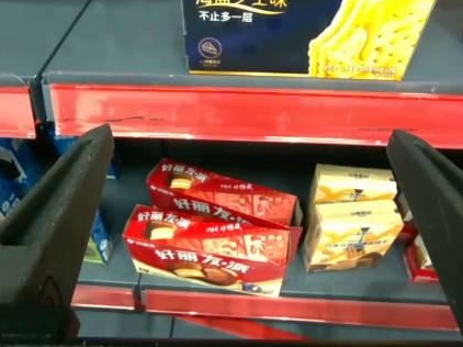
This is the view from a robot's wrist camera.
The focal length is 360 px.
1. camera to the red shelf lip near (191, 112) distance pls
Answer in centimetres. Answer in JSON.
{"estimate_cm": 27.6}
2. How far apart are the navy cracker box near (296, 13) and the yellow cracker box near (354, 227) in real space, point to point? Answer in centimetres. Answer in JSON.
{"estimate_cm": 36.3}
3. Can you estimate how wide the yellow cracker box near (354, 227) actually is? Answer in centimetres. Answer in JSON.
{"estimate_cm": 13.4}
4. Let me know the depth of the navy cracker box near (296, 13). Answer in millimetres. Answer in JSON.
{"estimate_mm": 232}
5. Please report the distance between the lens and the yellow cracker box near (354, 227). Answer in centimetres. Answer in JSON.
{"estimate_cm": 50.4}
